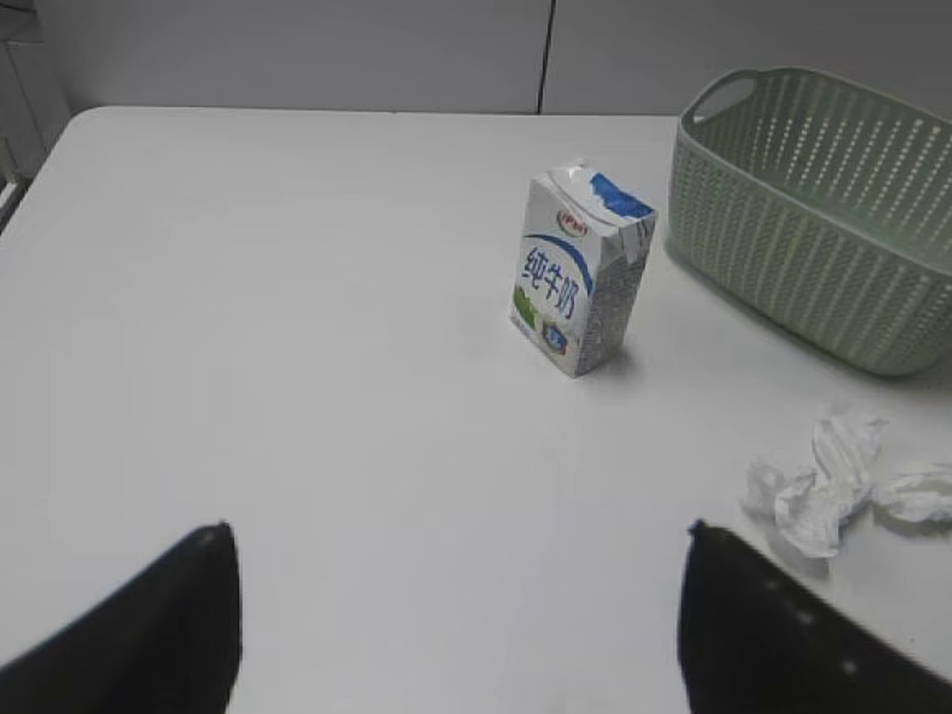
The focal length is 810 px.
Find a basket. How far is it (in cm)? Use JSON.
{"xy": [812, 246], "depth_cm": 46.5}
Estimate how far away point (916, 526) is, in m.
0.424
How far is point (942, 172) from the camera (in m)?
0.528
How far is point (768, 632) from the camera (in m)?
0.091
